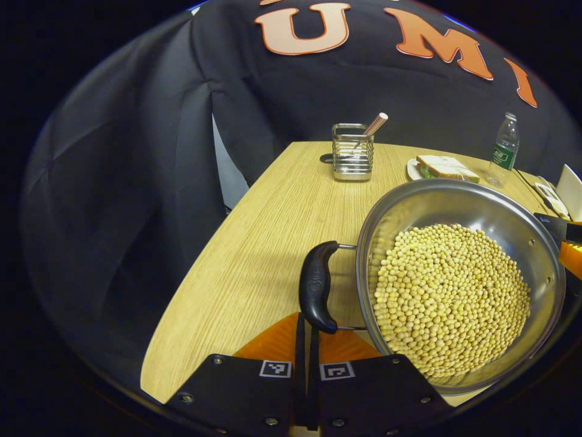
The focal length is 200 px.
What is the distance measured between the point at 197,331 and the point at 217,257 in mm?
109

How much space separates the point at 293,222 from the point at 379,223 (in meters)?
0.129

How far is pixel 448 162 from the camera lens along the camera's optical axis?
0.271 metres

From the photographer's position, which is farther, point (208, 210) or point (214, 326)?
point (208, 210)

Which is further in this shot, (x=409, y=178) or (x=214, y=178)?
(x=214, y=178)

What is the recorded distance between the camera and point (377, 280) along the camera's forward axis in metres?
0.167

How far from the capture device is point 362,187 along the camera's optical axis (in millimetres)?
308

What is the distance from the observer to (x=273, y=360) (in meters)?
0.073

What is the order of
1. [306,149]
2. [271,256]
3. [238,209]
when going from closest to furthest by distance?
[271,256] → [238,209] → [306,149]

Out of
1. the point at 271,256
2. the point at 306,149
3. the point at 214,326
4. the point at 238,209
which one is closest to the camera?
the point at 214,326

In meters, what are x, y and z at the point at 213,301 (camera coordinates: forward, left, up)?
(0.180, 0.085, -0.100)

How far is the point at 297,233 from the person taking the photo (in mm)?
244

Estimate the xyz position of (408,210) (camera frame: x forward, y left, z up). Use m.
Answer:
(0.194, -0.135, 0.010)

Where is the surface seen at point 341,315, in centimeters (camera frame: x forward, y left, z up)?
(15.3, -4.5, -10.2)

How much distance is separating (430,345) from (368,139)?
320 millimetres

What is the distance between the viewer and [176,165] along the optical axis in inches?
18.98

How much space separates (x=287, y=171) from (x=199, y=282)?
29.3 cm

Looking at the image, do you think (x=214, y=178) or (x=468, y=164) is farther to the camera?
(x=214, y=178)

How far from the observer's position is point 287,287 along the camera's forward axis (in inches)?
7.33

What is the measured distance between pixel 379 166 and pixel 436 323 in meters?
0.346

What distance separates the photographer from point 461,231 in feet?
0.602

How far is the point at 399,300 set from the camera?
0.142m

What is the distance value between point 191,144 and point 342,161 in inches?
17.97
